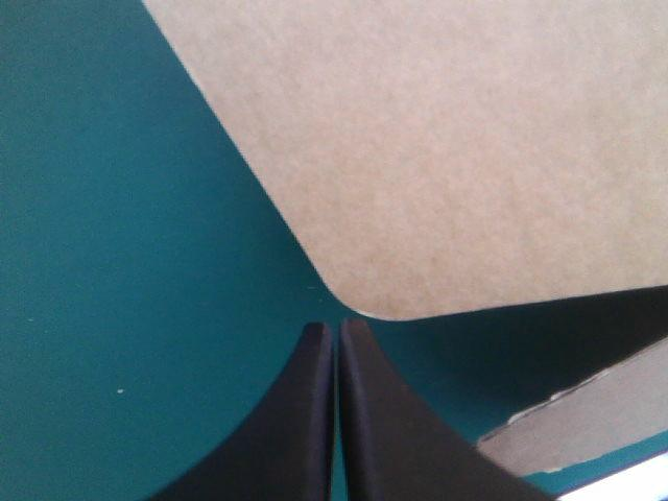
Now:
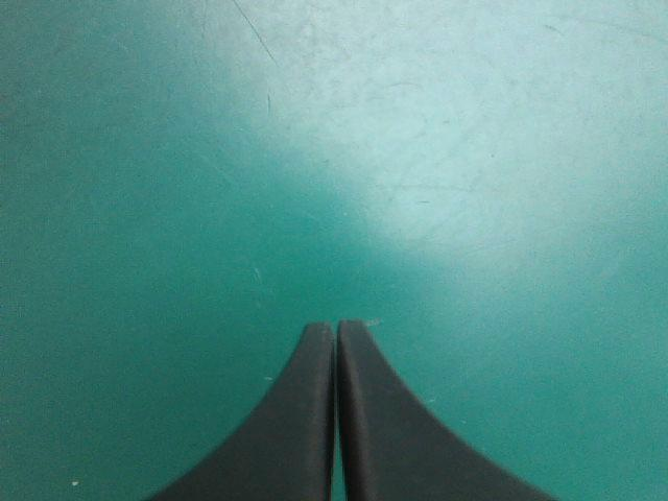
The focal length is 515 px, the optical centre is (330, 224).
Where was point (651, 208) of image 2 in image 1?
out of view
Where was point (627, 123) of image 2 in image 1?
out of view
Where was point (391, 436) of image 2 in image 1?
on the gripper
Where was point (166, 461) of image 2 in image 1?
[211, 371]
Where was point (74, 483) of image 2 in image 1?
[120, 392]
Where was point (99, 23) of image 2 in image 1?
out of view
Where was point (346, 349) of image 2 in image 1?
on the gripper
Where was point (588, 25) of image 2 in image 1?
out of view
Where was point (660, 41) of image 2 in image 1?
out of view
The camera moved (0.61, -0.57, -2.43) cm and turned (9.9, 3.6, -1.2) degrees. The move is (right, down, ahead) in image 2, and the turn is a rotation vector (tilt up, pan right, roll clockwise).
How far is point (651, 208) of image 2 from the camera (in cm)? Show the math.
In image 1: out of view, so can't triangulate
Estimated depth ≈ 20.4 cm
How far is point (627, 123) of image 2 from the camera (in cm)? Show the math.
In image 1: out of view, so can't triangulate
Estimated depth ≈ 20.1 cm
